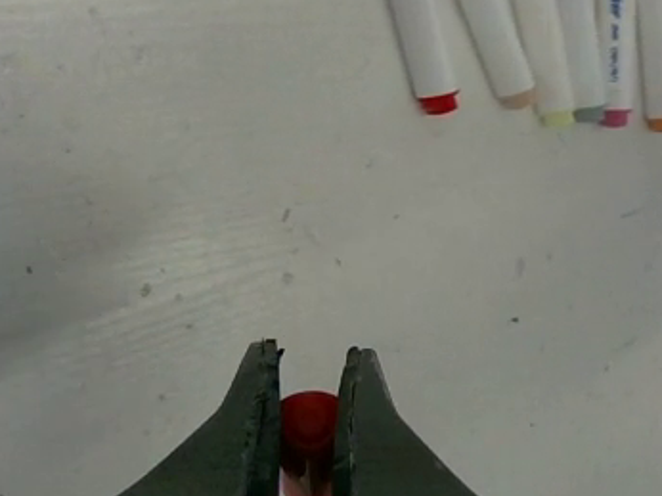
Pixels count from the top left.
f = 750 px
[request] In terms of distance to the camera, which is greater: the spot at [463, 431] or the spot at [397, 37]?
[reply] The spot at [463, 431].
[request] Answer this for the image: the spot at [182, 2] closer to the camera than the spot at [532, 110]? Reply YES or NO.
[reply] YES.
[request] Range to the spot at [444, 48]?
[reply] About 8.6 inches.
